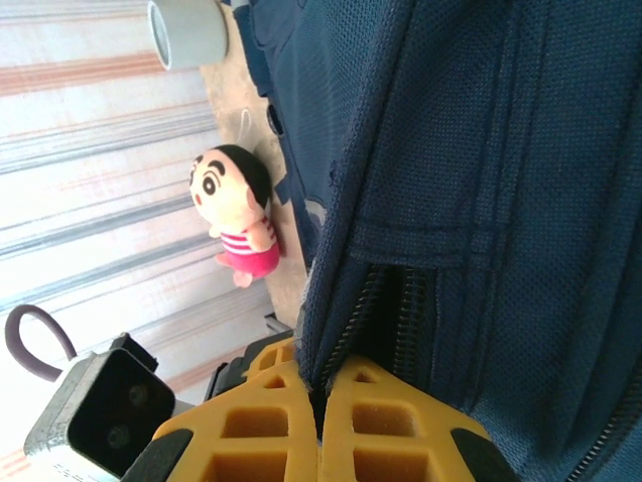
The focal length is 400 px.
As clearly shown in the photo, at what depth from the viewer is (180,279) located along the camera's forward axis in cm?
67.0

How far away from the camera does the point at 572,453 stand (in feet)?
0.313

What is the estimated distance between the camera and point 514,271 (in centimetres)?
8.6

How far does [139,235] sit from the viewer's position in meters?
0.632

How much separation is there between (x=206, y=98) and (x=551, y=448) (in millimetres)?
682

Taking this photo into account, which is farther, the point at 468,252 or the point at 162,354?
the point at 162,354

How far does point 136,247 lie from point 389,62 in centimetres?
64.3

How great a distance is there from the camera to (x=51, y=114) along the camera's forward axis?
56.0 centimetres

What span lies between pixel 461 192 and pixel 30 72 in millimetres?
672

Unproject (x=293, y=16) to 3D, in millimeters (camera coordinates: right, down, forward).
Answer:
(-15, -122, 214)

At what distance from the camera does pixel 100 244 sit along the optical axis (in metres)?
0.606

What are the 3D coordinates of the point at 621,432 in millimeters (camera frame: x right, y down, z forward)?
(69, 44, 91)

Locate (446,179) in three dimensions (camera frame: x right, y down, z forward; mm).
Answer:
(25, -12, 79)

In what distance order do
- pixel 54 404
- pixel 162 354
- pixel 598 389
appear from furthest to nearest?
pixel 162 354, pixel 54 404, pixel 598 389

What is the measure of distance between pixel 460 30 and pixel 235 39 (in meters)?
0.458

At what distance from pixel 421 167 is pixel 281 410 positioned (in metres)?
0.052

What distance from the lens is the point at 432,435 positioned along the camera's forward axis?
0.200 ft

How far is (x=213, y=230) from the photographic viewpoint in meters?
0.557

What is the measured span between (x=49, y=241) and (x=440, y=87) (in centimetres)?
65.1

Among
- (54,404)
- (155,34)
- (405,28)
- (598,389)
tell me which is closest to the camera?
(405,28)

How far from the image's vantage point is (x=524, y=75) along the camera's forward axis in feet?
0.245

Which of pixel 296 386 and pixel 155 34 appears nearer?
pixel 296 386
